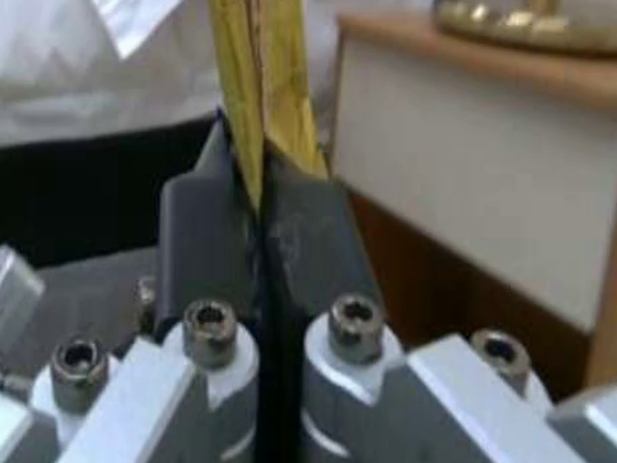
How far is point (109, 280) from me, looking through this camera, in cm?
About 81.5 centimetres

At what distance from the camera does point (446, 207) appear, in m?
About 0.746 metres

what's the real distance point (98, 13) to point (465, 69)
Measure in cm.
About 38.9 centimetres

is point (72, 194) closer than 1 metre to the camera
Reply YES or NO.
YES

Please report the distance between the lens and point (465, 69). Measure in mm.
About 702 millimetres

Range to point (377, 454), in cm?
About 9.0 centimetres

